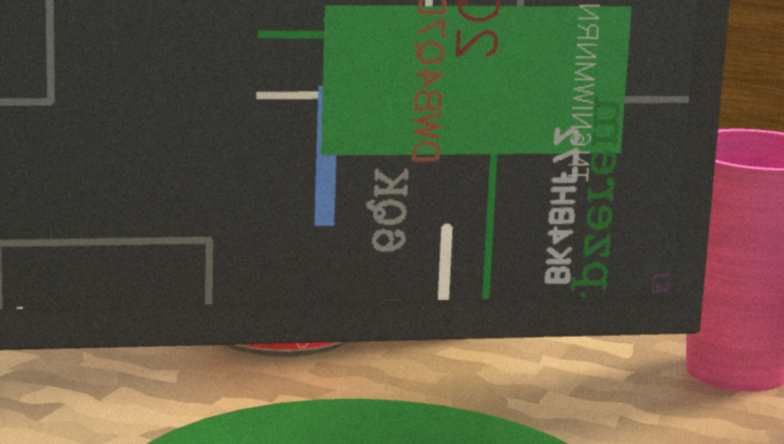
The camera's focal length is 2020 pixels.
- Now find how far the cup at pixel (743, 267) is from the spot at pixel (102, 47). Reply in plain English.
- About 0.429 meters apart.
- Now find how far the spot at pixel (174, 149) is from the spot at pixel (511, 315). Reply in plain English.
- About 0.102 meters apart.
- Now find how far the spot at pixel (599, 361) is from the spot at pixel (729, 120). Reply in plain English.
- About 0.956 meters apart.
